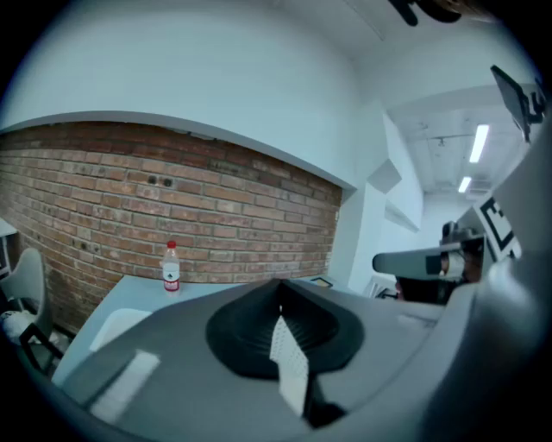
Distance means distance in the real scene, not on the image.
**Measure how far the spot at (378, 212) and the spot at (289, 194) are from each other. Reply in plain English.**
About 76.1 cm, straight-line.

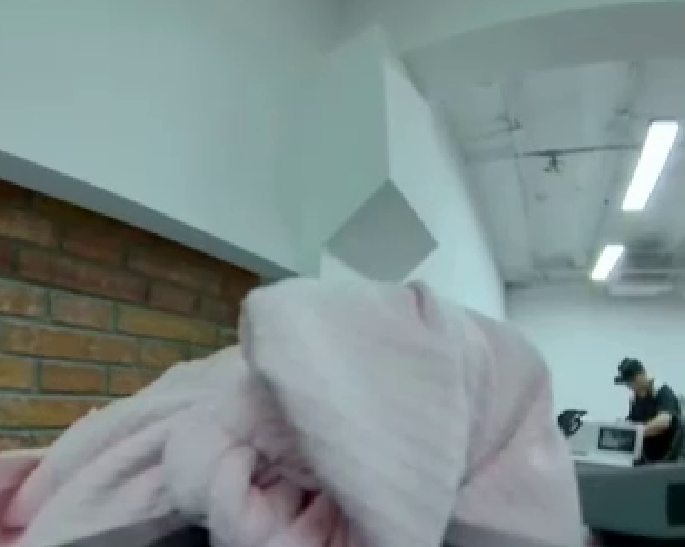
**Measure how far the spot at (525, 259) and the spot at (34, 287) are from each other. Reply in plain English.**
About 538.2 cm, straight-line.

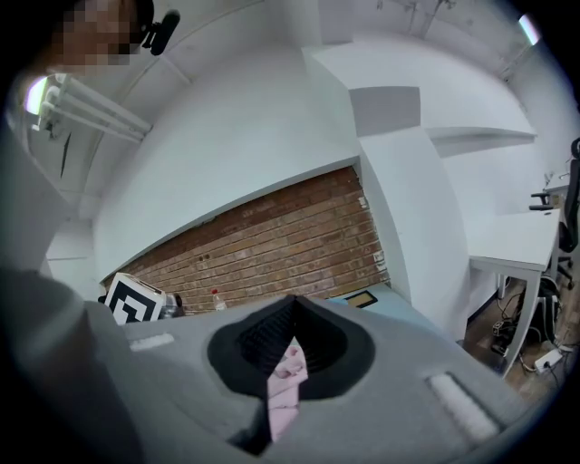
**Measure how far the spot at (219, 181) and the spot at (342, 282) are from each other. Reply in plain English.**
About 88.0 cm, straight-line.

